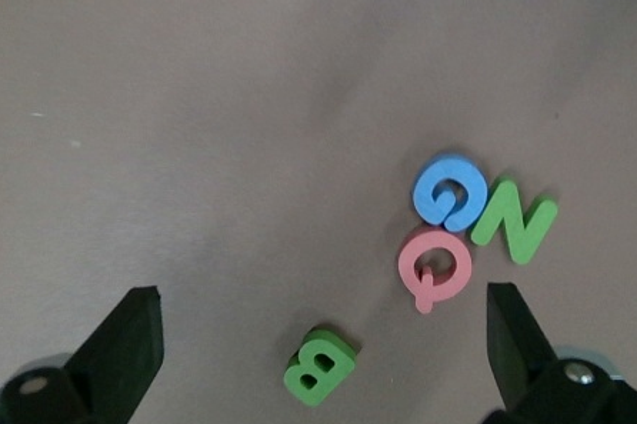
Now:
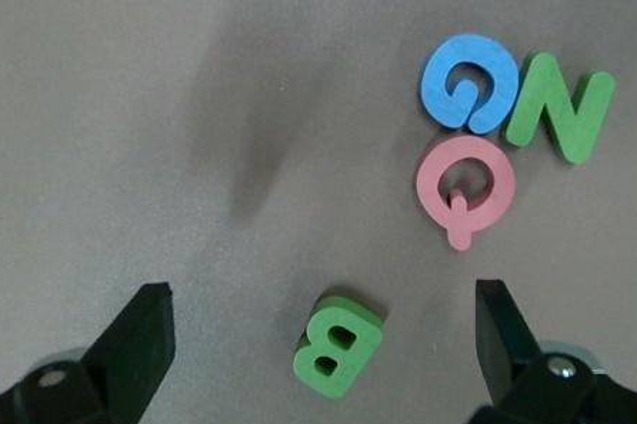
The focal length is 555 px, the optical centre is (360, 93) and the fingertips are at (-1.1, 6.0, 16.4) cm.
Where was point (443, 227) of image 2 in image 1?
[413, 294]
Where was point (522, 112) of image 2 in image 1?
[485, 220]
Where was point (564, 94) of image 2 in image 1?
[519, 213]
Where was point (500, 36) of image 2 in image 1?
[478, 164]
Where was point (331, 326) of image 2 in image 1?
[317, 353]
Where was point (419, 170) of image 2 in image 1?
[402, 250]
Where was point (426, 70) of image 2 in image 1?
[419, 180]
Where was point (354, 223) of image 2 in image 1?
[347, 279]
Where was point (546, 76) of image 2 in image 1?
[507, 198]
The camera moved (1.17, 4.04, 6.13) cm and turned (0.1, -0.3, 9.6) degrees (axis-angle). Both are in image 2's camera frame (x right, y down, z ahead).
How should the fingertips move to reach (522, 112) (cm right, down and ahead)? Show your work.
In image 1: (485, 220)
Lens distortion: small
With the camera's turn undone = (485, 220) rotated by (-0.1, 0.3, -9.6) degrees = (508, 198)
Parallax in y = 198 − 112 = 86 px
Pixels from centre = 198 − 93 = 105 px
Depth = (focal length × move down − pixels from centre × move ahead) / parallax = (555 × 4.04 − 105 × 6.13) / 86 = (2242.2 − 643.65) / 86 = 1598.55 / 86 = 18.6 cm
Right of the camera = (x − centre x) × depth / focal length = (522 − 360) × 18.6 / 555 = 5.4 cm
Down from the camera = (y − centre y) × depth / focal length = (112 − 93) × 18.6 / 555 = 0.6 cm
Offset = (right, down, depth) − fingertips = (5.4, 0.6, 18.6) − (-1.1, 6.0, 16.4) = (6.5, -5.4, 2.2) cm
Would the fingertips close on that exact spot? no
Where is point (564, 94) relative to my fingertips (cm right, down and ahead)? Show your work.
In image 1: (519, 213)
Lens distortion: small
With the camera's turn undone = (519, 213) rotated by (-0.1, 0.3, -9.6) degrees = (540, 186)
Parallax in y = 186 − 94 = 92 px
Pixels from centre = 186 − 93 = 93 px
Depth = (focal length × move down − pixels from centre × move ahead) / parallax = (555 × 4.04 − 93 × 6.13) / 92 = (2242.2 − 570.09) / 92 = 1672.11 / 92 = 18.2 cm
Right of the camera = (x − centre x) × depth / focal length = (564 − 360) × 18.2 / 555 = 6.7 cm
Down from the camera = (y − centre y) × depth / focal length = (94 − 93) × 18.2 / 555 = 0.0 cm
Offset = (right, down, depth) − fingertips = (6.7, 0.0, 18.2) − (-1.1, 6.0, 16.4) = (7.8, -6.0, 1.8) cm
Would the fingertips close on that exact spot? no
